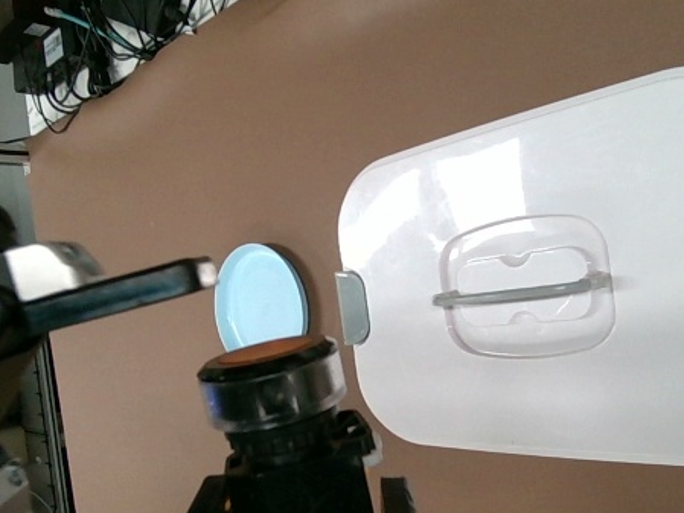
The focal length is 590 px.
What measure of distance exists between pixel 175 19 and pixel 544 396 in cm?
80.0

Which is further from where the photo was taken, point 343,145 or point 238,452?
point 343,145

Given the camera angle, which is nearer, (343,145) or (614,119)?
(614,119)

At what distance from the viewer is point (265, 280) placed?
80.8 cm

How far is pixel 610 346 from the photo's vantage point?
0.37 metres

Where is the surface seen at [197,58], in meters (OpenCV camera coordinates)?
(-0.216, -0.295, 0.896)

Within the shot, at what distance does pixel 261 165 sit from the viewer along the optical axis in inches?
32.14

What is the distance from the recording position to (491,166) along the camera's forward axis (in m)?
0.42

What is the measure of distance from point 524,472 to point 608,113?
36.9 cm

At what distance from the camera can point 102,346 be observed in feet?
3.79

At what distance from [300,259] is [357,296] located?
280 millimetres

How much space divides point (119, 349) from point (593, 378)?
3.091 ft

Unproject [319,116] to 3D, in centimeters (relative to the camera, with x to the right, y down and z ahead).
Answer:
(-2.8, -17.2, 74.0)

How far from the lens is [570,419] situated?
1.273ft

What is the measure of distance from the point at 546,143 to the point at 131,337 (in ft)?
2.92

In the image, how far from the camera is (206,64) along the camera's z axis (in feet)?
2.90

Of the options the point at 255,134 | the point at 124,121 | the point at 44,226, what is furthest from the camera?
the point at 44,226

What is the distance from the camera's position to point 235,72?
0.84m

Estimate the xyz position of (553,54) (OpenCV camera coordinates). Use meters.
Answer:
(0.193, -0.184, 0.544)

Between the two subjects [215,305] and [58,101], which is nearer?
[215,305]

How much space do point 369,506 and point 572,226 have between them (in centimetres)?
30.0

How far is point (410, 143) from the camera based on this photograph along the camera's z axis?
0.65m

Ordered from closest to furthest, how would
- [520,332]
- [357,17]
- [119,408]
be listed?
[520,332], [357,17], [119,408]
